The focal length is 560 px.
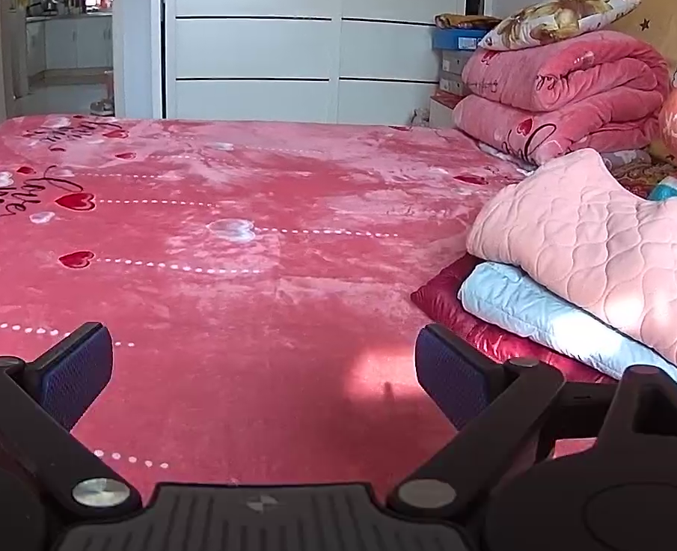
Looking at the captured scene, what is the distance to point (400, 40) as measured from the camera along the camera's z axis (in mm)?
2483

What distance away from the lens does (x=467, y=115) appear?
5.179 feet

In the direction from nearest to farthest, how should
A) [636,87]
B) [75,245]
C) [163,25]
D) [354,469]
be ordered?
1. [354,469]
2. [75,245]
3. [636,87]
4. [163,25]

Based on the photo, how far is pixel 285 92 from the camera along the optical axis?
249.2cm

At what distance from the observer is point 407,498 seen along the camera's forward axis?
6.7 centimetres

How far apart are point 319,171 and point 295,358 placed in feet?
2.259

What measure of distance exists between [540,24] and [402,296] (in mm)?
898

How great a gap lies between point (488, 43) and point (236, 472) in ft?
4.605

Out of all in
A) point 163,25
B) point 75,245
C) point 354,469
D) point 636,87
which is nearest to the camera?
point 354,469

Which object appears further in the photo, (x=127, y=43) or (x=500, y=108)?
(x=127, y=43)

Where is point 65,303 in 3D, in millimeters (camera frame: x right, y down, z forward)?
(-344, 43, 652)

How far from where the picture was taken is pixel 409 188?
1.168 meters

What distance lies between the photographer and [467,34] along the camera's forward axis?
221.9 cm

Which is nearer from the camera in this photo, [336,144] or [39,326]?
[39,326]

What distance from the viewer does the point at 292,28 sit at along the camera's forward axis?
2.366m

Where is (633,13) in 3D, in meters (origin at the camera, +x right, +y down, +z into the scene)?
(0.876, -0.706, 1.312)

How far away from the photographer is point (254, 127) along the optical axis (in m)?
1.571

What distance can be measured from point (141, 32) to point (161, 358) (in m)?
2.233

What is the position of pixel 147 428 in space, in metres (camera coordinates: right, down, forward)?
(-0.175, 0.149, 0.493)

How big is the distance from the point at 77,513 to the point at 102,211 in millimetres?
951

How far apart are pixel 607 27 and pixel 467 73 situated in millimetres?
481

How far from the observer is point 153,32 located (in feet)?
7.342
